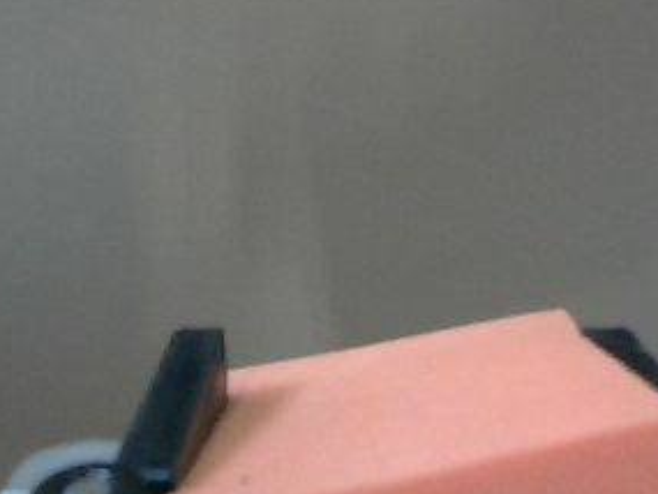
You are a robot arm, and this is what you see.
Operator: i need the depth for the spot at 141,56
I need it in cm.
Robot: 22
Operator: i need the depth for the spot at 395,98
I need it in cm.
Robot: 23
Operator: i need the depth for the spot at 102,118
I need it in cm.
Robot: 22
Operator: i need the depth for the spot at 5,218
I need it in cm.
Robot: 23
Operator: i need the depth for the spot at 564,349
I need it in cm.
Robot: 14
Operator: i need the depth for the spot at 178,61
I need it in cm.
Robot: 22
Operator: I want to know how far the spot at 483,125 is from the camera. I need it in cm.
Robot: 23
Operator: What's the length of the vector from the spot at 141,56 to the spot at 483,125 (cm)?
Robot: 7
